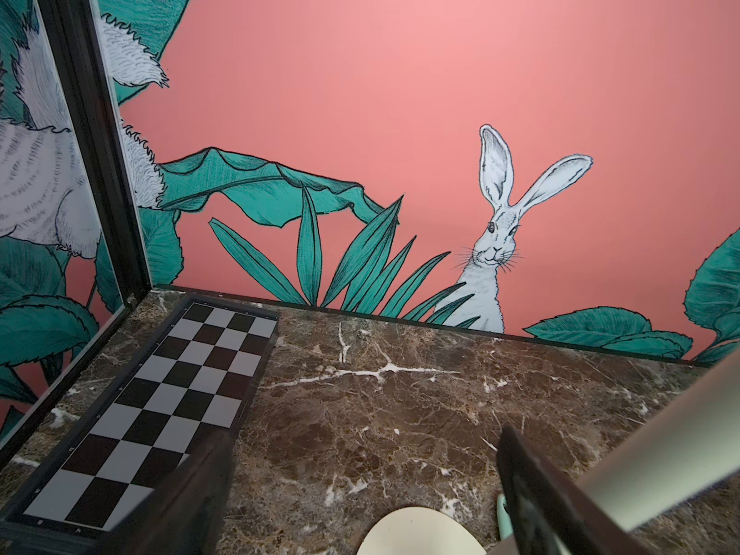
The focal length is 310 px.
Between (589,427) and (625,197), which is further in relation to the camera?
(625,197)

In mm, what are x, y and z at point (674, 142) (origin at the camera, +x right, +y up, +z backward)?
(402, 167, -417)

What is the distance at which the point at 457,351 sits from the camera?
18.97 inches

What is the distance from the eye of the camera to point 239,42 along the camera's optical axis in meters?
0.33

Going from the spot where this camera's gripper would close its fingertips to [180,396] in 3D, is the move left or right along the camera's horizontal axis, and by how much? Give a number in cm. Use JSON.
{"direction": "left", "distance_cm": 18.2}

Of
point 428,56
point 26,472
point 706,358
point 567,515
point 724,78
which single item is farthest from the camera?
point 706,358

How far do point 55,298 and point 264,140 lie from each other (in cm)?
29.5

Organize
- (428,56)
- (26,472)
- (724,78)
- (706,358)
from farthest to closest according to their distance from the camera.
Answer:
(706,358), (724,78), (428,56), (26,472)

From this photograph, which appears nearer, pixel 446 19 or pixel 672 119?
pixel 446 19

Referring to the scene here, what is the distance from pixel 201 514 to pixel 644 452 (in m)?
0.14

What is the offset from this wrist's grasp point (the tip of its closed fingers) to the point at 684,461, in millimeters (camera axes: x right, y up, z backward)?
(96, -3, 0)

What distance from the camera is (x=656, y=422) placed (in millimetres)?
104

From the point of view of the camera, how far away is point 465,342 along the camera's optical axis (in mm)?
503

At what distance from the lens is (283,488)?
0.29 metres

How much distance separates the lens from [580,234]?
0.48m

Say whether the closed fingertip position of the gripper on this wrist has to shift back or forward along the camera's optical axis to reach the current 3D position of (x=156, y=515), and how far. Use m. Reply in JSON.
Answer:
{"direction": "back", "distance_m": 0.033}

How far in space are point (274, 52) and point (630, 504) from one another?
1.400 ft

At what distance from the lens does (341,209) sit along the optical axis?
43.8cm

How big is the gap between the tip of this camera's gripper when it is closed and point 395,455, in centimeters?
27.8

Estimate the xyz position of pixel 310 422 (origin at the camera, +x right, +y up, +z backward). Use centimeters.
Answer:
(-6.7, -15.0, -34.8)

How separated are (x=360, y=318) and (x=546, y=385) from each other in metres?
0.29

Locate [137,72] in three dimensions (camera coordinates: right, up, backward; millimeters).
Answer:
(-262, 216, -337)

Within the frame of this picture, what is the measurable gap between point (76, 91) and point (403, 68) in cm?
35.7

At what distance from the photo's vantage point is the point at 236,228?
0.44 metres

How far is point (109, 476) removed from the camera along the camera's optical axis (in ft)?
0.79

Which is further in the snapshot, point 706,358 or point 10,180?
point 706,358

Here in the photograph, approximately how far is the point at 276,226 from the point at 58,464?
0.31 m
